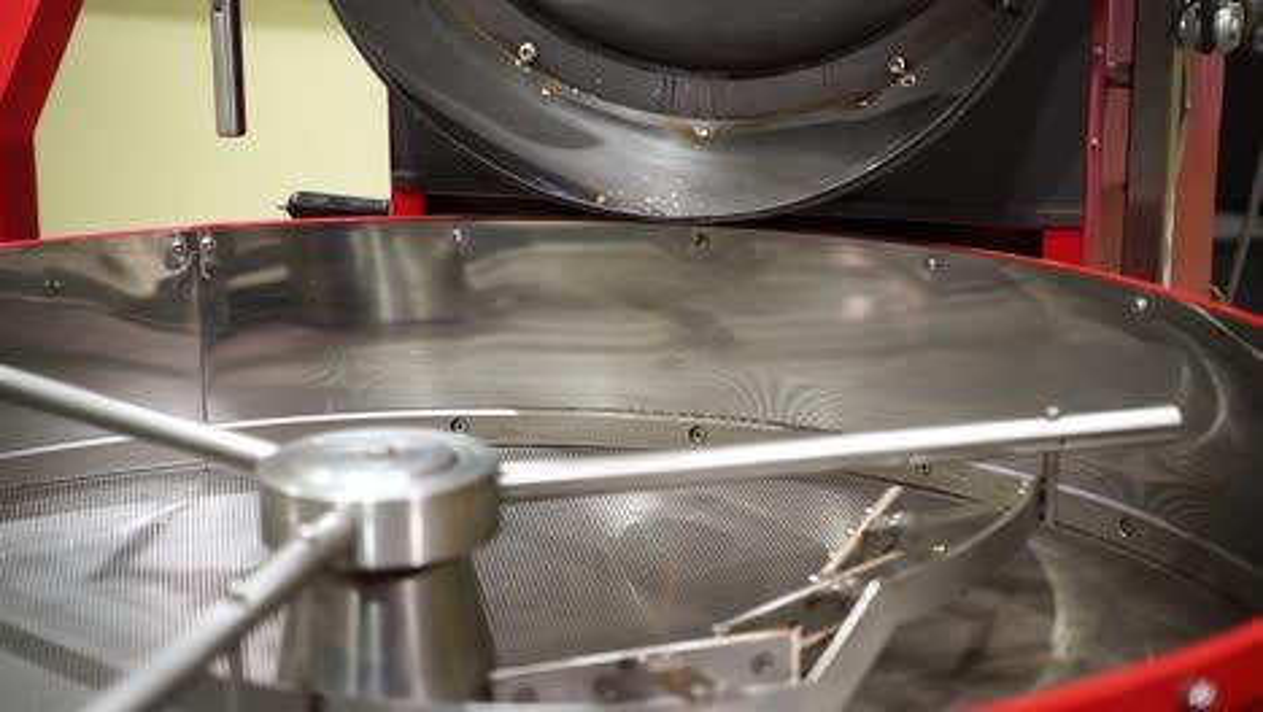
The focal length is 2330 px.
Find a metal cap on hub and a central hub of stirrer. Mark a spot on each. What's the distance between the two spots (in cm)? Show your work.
Metal cap on hub: at (387, 494), depth ≈ 95.0 cm
Central hub of stirrer: at (389, 562), depth ≈ 95.4 cm
Difference across the image ≈ 2.8 cm
Depth difference = 95.4 - 95.0 = 0.4 cm
Total distance = sqrt(difference across the image^2 + depth difference^2) = sqrt(2.8^2 + 0.4^2) = 2.8 cm
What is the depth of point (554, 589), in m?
1.252
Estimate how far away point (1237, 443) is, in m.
1.158
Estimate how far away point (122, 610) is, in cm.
121.5
